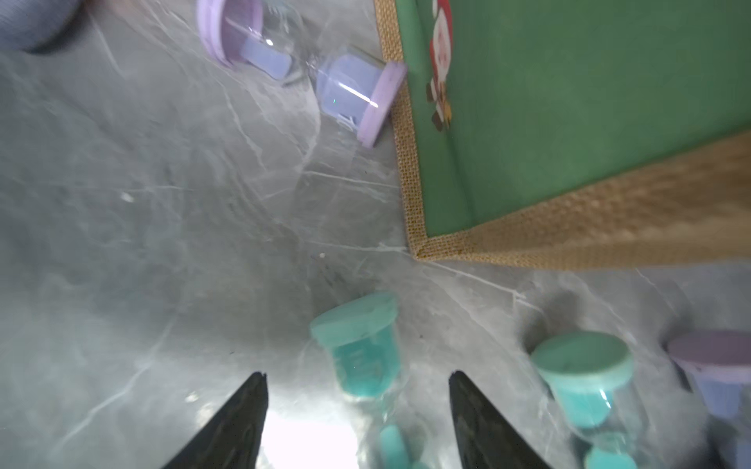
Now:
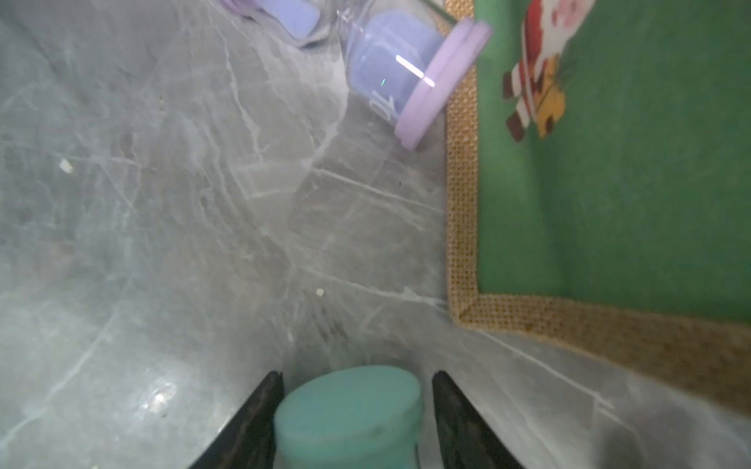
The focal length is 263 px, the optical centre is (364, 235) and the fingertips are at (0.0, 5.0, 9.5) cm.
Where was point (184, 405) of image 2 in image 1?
[244, 343]
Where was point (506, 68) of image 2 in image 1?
[427, 80]
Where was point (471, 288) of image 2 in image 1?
[422, 235]
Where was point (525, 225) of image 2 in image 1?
[448, 187]
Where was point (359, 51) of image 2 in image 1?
[325, 88]
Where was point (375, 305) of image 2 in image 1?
[361, 258]
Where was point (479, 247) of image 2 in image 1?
[424, 207]
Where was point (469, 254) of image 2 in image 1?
[419, 213]
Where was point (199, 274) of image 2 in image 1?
[237, 256]
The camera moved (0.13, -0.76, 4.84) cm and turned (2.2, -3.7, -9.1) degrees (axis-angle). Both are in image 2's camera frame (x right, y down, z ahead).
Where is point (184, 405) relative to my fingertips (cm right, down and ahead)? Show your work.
Match in image 1: (244, 343)
Lens distortion: small
With the camera's turn undone = (244, 343) rotated by (-2.2, 3.7, 9.1) degrees = (246, 333)
Disparity in y = 333 - 405 = -72 px
Pixels from centre = 333 - 235 = 98 px
Depth = (focal length * move down - pixels from centre * move ahead) / disparity = (263 * (-0.76) - 98 * 4.84) / (-72) = (-199.88 - 474.32) / (-72) = -674.2 / (-72) = 9.4 cm
Right of the camera ≈ -6.4 cm
Down from the camera ≈ 5.7 cm
From the fingertips = (right, down, depth) - fingertips = (-6.4, 5.7, 9.4) - (0.0, 5.0, 9.5) = (-6.4, 0.7, -0.1) cm
Would the fingertips close on that exact spot? no
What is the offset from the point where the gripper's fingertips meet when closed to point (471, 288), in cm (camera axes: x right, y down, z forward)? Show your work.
Match in image 1: (422, 235)
Lens distortion: small
With the camera's turn undone = (422, 235) rotated by (-2.2, 3.7, 9.1) degrees = (439, 256)
Disparity in x = 439 - 471 = -32 px
Pixels from centre = 439 - 364 = 75 px
Depth = (focal length * move right - pixels from centre * move ahead) / disparity = (263 * 0.13 - 75 * 4.84) / (-32) = (34.19 - 363) / (-32) = -328.81 / (-32) = 10.3 cm
Right of the camera ≈ 4.2 cm
Down from the camera ≈ 1.9 cm
From the fingertips = (right, down, depth) - fingertips = (4.2, 1.9, 10.3) - (0.0, 5.0, 9.5) = (4.2, -3.1, 0.8) cm
Would the fingertips close on that exact spot? no
